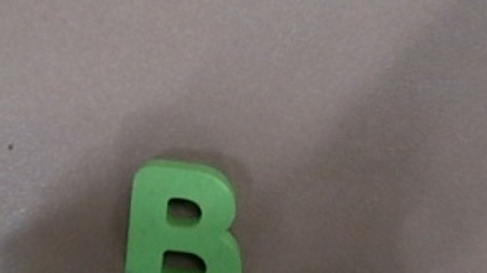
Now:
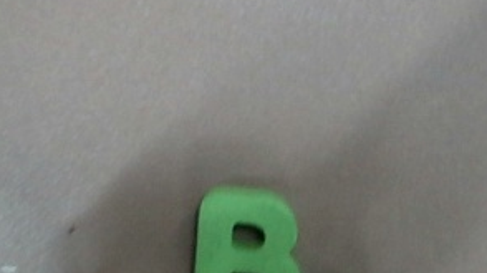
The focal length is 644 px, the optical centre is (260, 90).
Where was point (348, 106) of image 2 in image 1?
[300, 1]
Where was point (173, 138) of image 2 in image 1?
[115, 42]
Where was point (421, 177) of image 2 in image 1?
[381, 74]
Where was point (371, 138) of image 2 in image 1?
[326, 34]
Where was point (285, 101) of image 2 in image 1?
out of view
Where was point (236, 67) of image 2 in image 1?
out of view
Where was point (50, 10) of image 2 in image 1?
out of view
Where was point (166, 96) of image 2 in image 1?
out of view
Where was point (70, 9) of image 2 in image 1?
out of view
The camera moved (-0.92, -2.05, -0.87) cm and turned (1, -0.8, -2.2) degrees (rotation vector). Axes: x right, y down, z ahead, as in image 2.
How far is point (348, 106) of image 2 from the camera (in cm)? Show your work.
Same point in image 1: (300, 1)
Lens distortion: small
Without the rotation = (300, 1) rotated by (-1, 0.8, 2.2) degrees = (312, 14)
Parallax in y = 14 - 106 = -92 px
Pixels from centre = 14 - 90 = -76 px
Depth = (focal length * move down - pixels from centre * move ahead) / parallax = (644 * (-2.05) - (-76) * (-0.87)) / (-92) = (-1320.2 - 66.12) / (-92) = -1386.32 / (-92) = 15.1 cm
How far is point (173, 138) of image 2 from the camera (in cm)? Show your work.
Same point in image 1: (115, 42)
Lens distortion: small
Without the rotation = (115, 42) rotated by (-1, 0.8, 2.2) degrees = (126, 48)
Parallax in y = 48 - 138 = -90 px
Pixels from centre = 48 - 90 = -42 px
Depth = (focal length * move down - pixels from centre * move ahead) / parallax = (644 * (-2.05) - (-42) * (-0.87)) / (-90) = (-1320.2 - 36.54) / (-90) = -1356.74 / (-90) = 15.1 cm
